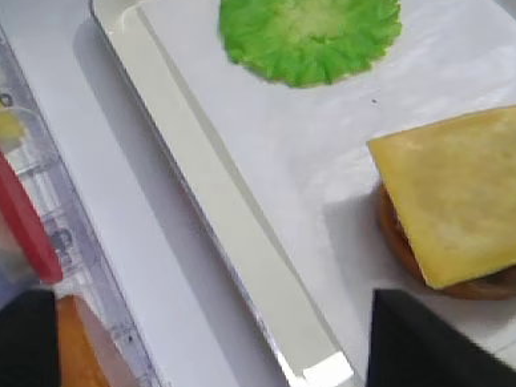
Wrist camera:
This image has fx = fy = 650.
1. The gripper must shift which way to line up with the tray at (321, 354), left or right?
A. right B. left
A
2. The gripper must shift which way to line up with the cheese at (490, 194), left or right?
A. left B. right
B
3. As viewed from the wrist camera, by how much is the tray at (321, 354) above or below the gripper's line?
A. 121 mm up B. 121 mm down
B
4. Along the approach axis, how far is the cheese at (490, 194) ahead of the jaws?
A. 100 mm B. 179 mm C. 320 mm
B
